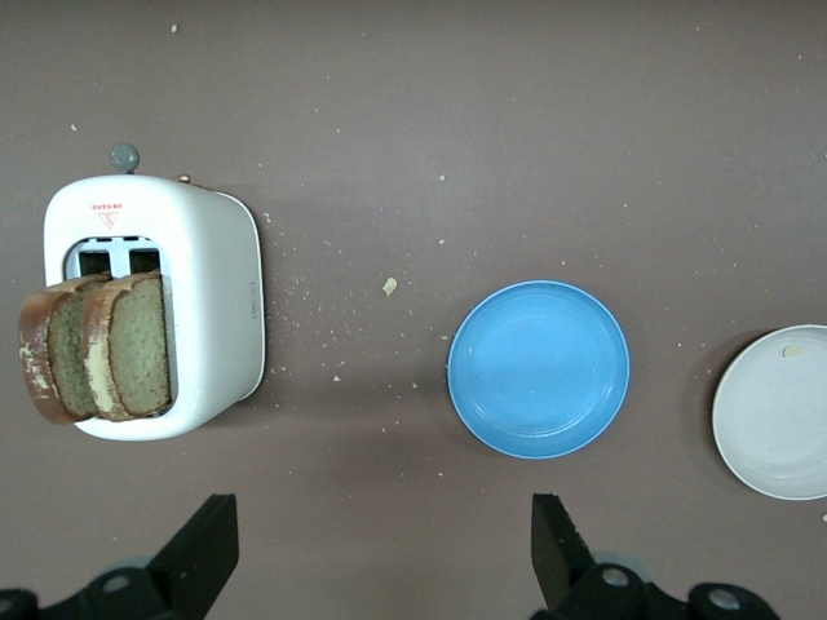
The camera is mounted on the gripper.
If you stood opposite the camera facing the lens, which side is the blue plate near (x=538, y=362) on, left or right? Left.
Taking the toaster as zero, is the gripper's sideways error toward the camera's right or left? Right.
After a horizontal flip of this photo, the gripper would be on which side of the toaster: right or left? Left.
